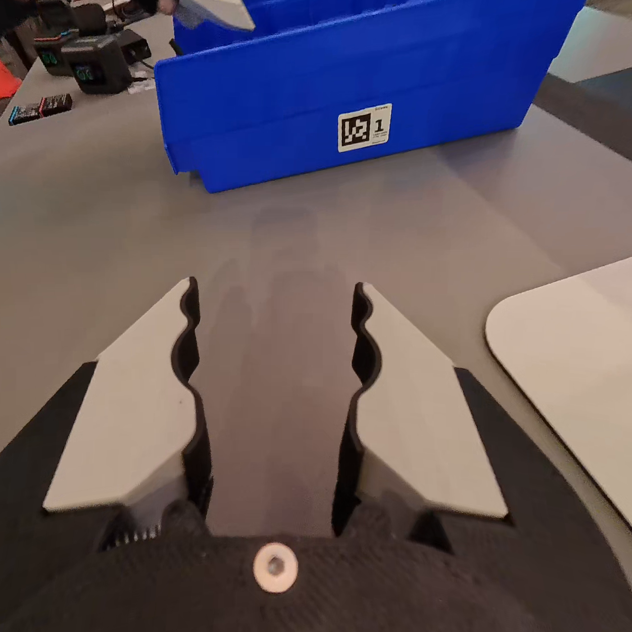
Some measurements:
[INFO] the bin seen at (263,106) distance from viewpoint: 25.2 centimeters.
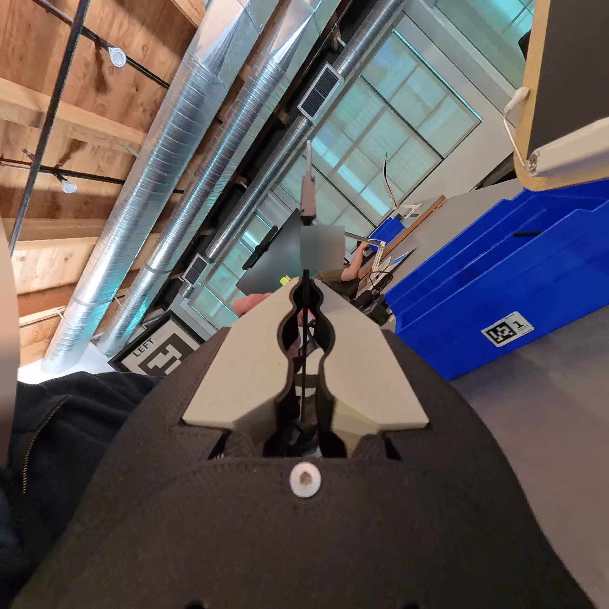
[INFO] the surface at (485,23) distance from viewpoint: 355.3 centimeters.
